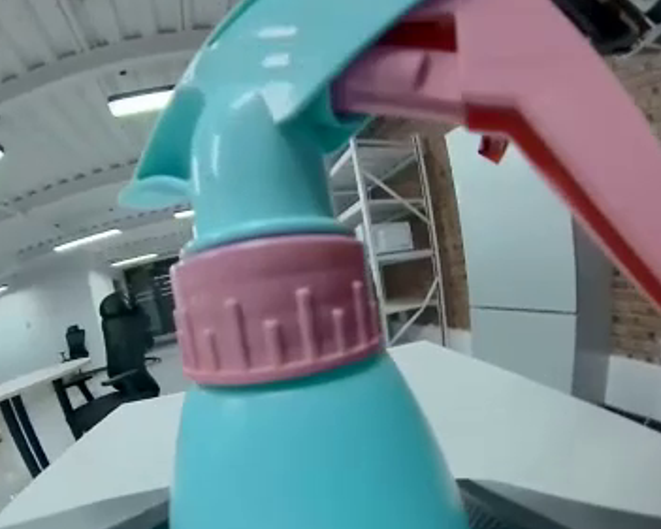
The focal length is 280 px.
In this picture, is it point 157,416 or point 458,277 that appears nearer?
point 157,416

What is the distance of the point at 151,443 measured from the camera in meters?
0.28

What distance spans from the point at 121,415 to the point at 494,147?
147.2 centimetres

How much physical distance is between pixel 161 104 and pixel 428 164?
2.16 m

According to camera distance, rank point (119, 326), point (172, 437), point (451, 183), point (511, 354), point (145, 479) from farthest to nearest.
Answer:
point (451, 183) > point (119, 326) > point (511, 354) > point (172, 437) > point (145, 479)

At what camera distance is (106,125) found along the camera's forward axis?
243.9 cm

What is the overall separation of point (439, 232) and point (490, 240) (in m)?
1.20

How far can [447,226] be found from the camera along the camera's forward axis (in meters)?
2.28

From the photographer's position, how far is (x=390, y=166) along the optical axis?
105.09 inches

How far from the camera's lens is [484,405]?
0.798ft

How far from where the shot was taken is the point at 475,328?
1.30 metres

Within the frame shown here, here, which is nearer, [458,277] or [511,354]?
[511,354]

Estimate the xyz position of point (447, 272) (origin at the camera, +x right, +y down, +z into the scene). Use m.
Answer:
(0.972, 0.034, 2.314)

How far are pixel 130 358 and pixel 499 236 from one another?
7.126 ft

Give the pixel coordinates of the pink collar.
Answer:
(279, 337)

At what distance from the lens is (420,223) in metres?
2.57

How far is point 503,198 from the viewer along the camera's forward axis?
111.2 cm

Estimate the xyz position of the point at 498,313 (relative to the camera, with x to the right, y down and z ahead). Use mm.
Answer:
(754, 187, 1162)
